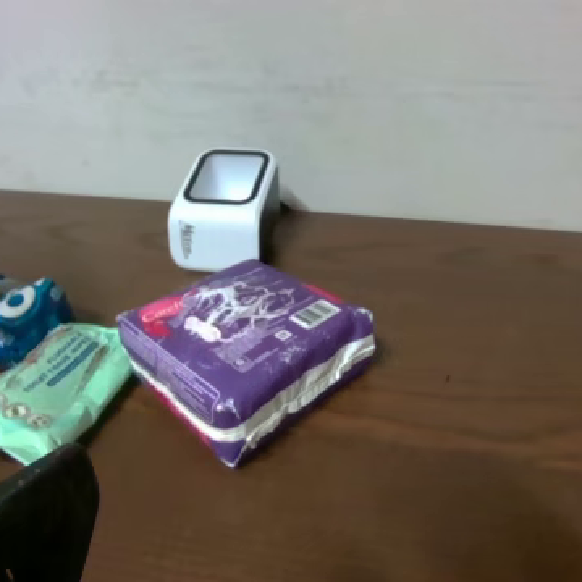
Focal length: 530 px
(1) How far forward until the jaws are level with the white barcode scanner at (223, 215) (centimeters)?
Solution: Approximately 38.0 centimeters.
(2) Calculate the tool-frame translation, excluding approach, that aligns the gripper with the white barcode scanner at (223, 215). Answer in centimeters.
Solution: Left by 11.2 centimeters, then down by 6.4 centimeters.
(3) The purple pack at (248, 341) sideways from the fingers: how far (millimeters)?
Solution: Left by 59 millimeters.
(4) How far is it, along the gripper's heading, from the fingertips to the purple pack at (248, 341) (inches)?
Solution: Approximately 7.8 inches.
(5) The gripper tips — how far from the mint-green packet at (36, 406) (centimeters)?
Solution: Approximately 28.0 centimeters.
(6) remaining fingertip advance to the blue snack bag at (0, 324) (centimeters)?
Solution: Approximately 22.8 centimeters.
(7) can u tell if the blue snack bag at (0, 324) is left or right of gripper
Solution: Left.
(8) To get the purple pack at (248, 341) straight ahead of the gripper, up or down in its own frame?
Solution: Down.
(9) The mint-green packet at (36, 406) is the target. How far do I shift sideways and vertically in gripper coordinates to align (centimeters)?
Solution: Left by 18.3 centimeters, then down by 11.8 centimeters.
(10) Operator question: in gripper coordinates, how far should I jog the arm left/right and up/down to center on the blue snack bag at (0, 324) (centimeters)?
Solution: Left by 22.9 centimeters, then down by 9.2 centimeters.
